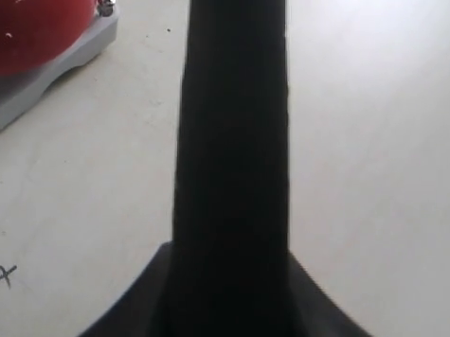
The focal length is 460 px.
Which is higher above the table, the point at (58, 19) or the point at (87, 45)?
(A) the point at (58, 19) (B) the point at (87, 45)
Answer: (A)
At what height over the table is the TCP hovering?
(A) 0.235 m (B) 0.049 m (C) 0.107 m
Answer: (C)
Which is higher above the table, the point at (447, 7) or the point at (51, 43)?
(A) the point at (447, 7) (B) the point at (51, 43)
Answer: (B)
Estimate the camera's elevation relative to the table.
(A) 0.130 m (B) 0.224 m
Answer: (B)
